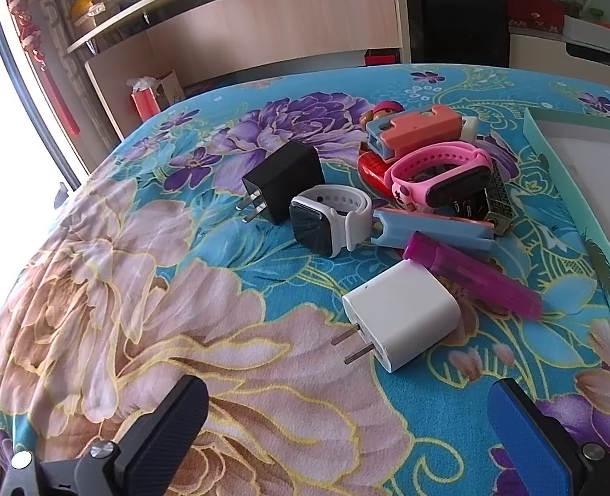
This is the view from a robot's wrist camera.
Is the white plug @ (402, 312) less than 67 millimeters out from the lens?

No.

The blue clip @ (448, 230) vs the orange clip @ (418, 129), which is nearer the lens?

blue clip

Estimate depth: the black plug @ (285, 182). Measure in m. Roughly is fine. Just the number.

0.23

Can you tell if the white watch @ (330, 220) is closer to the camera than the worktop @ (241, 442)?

No.

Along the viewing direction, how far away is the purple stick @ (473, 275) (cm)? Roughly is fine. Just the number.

15

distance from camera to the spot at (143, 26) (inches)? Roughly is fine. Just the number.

53

